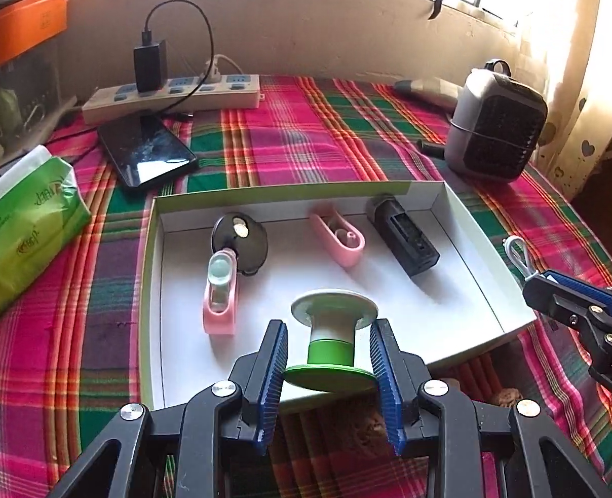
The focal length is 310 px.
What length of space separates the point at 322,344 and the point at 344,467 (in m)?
0.090

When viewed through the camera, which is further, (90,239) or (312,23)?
(312,23)

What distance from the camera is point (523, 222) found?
0.300m

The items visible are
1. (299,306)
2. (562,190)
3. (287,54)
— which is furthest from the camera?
(562,190)

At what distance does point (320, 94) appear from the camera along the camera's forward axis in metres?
0.442

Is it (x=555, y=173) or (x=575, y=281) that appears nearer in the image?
(x=575, y=281)

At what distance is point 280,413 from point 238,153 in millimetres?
247

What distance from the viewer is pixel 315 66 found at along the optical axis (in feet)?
1.667

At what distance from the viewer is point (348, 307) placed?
0.111 metres

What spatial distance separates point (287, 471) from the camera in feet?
0.435

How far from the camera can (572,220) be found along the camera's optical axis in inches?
12.91

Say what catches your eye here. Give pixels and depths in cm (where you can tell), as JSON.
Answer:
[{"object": "clear bottle", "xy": [221, 297]}, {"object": "green-and-white spool", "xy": [331, 340], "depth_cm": 10.5}, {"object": "white box tray", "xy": [474, 234], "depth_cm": 22.6}, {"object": "black round case", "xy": [240, 241], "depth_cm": 20.3}]

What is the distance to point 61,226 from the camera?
0.603 ft

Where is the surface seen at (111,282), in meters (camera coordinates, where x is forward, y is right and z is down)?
(0.190, -0.139, 0.024)

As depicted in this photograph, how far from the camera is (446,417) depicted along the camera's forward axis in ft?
0.209

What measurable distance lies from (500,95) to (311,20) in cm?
36.0

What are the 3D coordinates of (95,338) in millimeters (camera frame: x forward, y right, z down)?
(162, -137, 57)

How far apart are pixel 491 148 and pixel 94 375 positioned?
41.7 cm
